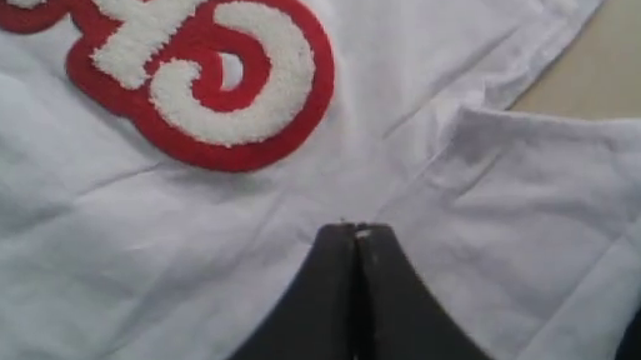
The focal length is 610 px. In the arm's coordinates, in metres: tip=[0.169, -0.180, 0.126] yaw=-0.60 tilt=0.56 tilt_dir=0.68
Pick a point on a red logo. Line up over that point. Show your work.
Red logo: pixel (169, 35)
Spot straight below the gripper: (294, 242)
Error right in the picture ~ -0.055 m
Error up in the picture ~ 0.086 m
Picture right, in the arm's axes = (cos(yaw), sin(yaw)) = (cos(-0.60), sin(-0.60)) = (0.825, -0.565)
Picture up, in the arm's axes = (-sin(yaw), cos(yaw)) = (0.565, 0.825)
Move = error right * picture right + error up * picture up = -0.055 * (0.825, -0.565) + 0.086 * (0.565, 0.825) = (0.003, 0.102) m
Goal = tip + move = (0.169, -0.180) + (0.003, 0.102) = (0.172, -0.078) m
Length of the move = sqrt(0.003**2 + 0.102**2) = 0.102 m
Lined up to begin with (within 0.02 m)? 0.102 >= 0.02, so no
